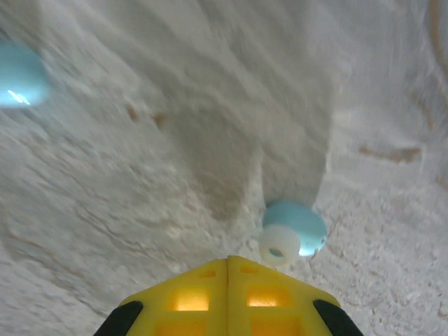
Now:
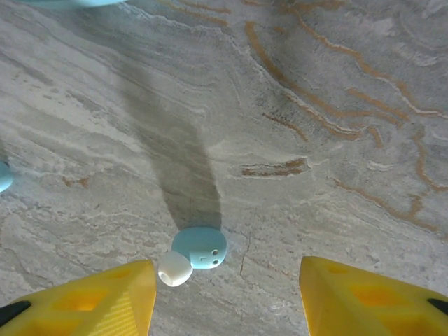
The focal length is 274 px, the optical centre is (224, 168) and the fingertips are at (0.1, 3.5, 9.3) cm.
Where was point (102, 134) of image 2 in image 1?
[213, 60]
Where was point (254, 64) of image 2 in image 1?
[422, 32]
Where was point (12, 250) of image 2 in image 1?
out of view
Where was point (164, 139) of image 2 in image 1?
[292, 89]
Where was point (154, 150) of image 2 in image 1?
[274, 100]
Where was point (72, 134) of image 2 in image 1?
[168, 45]
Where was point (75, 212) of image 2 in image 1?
[130, 160]
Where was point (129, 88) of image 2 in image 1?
[277, 11]
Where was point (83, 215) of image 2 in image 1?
[140, 167]
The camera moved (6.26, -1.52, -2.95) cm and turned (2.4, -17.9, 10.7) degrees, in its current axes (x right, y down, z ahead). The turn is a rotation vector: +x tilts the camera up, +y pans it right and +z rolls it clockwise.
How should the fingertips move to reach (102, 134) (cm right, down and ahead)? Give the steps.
Match in image 1: (213, 60)
Lens distortion: small
Without the rotation = (213, 60) rotated by (-2.4, 17.9, -10.7) degrees = (280, 66)
Shift in x = 280 - 102 = 178 px
Pixels from centre = 280 - 224 = 56 px
Depth = (focal length * move right - pixels from centre * move ahead) / shift = (274 * 6.26 - 56 * (-2.95)) / 178 = (1715.24 - (-165.2)) / 178 = 1880.44 / 178 = 10.6 cm
Right of the camera = (x - centre x) * depth / focal length = (102 - 224) * 10.6 / 274 = -4.7 cm
Down from the camera = (y - centre y) * depth / focal length = (134 - 168) * 10.6 / 274 = -1.3 cm
From the fingertips = (right, down, depth) - fingertips = (-4.7, -1.3, 10.6) - (0.1, 3.5, 9.3) = (-4.8, -4.8, 1.3) cm
Between the fingers? no
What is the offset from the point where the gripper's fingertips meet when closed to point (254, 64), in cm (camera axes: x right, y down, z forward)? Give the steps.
Match in image 1: (422, 32)
Lens distortion: small
Without the rotation = (422, 32) rotated by (-2.4, 17.9, -10.7) degrees = (544, -50)
Shift in x = 544 - 254 = 290 px
Pixels from centre = 544 - 224 = 320 px
Depth = (focal length * move right - pixels from centre * move ahead) / shift = (274 * 6.26 - 320 * (-2.95)) / 290 = (1715.24 - (-944)) / 290 = 2659.24 / 290 = 9.2 cm
Right of the camera = (x - centre x) * depth / focal length = (254 - 224) * 9.2 / 274 = 1.0 cm
Down from the camera = (y - centre y) * depth / focal length = (64 - 168) * 9.2 / 274 = -3.5 cm
From the fingertips = (right, down, depth) - fingertips = (1.0, -3.5, 9.2) - (0.1, 3.5, 9.3) = (0.9, -7.0, -0.1) cm
Between the fingers? no
